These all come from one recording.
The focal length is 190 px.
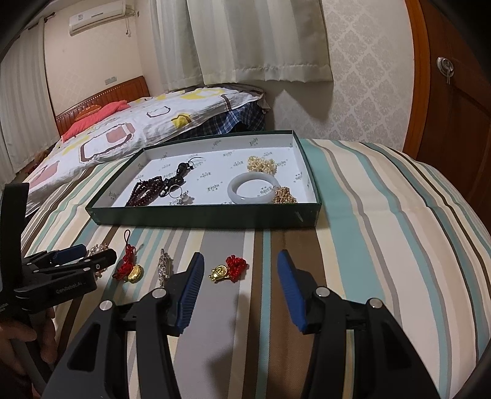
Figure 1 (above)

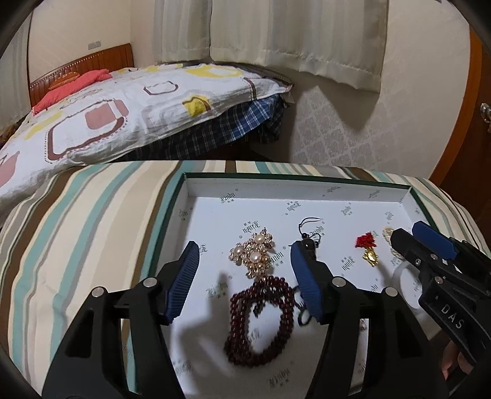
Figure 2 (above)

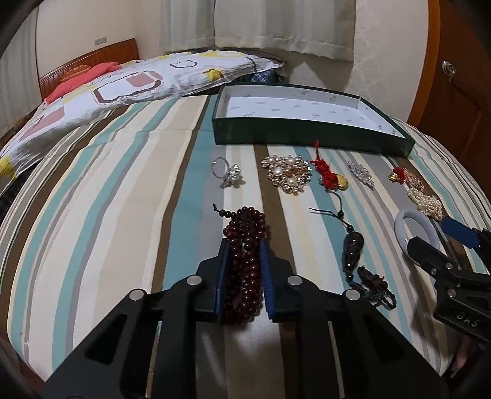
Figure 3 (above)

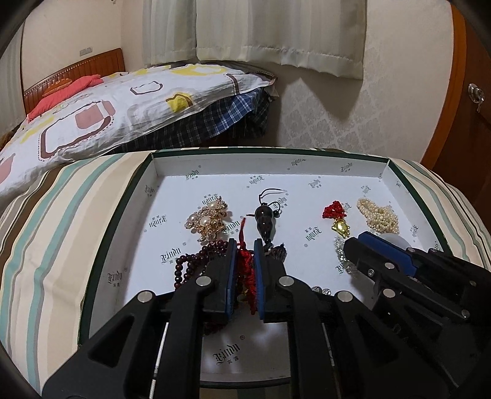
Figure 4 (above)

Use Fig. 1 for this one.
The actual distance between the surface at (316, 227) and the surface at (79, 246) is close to thirty-one centimetres.
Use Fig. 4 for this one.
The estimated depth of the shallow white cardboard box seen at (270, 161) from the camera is twenty-two centimetres.
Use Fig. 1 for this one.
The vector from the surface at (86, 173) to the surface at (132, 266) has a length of fifty centimetres.
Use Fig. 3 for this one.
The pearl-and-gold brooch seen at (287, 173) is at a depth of eighteen centimetres.
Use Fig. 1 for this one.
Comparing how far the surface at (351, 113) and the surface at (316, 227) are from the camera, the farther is the surface at (351, 113).
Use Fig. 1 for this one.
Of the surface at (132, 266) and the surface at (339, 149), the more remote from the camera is the surface at (339, 149).
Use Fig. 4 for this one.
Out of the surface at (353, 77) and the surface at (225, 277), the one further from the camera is the surface at (353, 77).
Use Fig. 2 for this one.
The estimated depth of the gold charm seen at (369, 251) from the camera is seventeen centimetres.
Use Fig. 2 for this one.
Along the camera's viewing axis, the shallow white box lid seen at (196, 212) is twenty centimetres out.
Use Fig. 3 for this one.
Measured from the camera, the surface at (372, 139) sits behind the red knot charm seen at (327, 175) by four centimetres.
